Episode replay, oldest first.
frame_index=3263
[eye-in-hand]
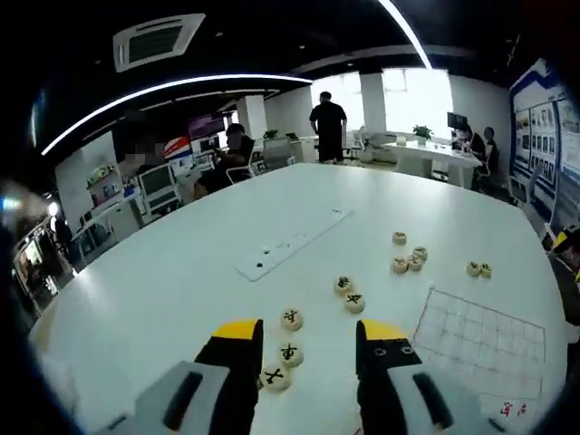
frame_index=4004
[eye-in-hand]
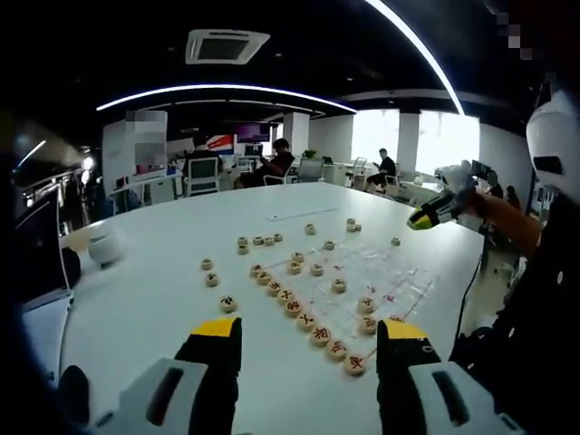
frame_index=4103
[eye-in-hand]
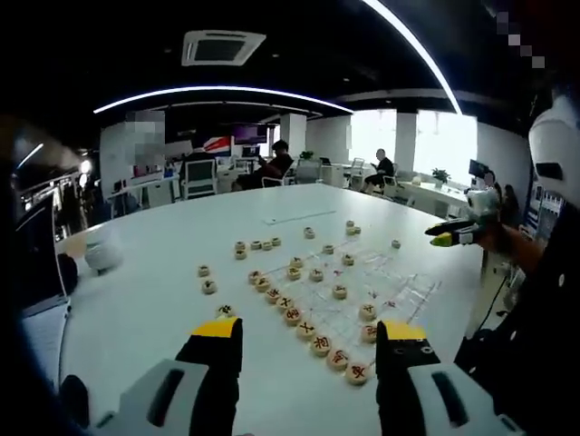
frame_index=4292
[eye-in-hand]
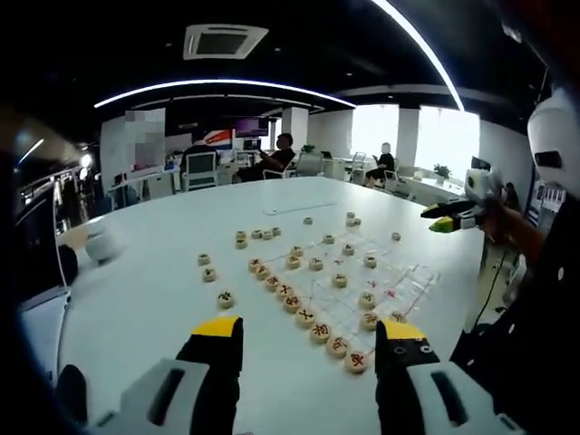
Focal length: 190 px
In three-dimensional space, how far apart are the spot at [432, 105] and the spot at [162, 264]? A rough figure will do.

499 centimetres

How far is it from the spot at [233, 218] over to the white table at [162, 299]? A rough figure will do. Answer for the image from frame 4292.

35 centimetres

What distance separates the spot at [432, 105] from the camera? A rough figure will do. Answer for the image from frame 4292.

282 centimetres

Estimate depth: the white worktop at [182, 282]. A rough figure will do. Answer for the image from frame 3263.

28 centimetres

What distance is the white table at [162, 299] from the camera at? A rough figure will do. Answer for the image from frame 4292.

24 centimetres

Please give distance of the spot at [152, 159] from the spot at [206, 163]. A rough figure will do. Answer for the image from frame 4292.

154 centimetres

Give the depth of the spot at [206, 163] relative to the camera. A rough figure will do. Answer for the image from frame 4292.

229 centimetres

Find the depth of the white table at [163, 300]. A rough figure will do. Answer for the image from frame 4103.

25 centimetres

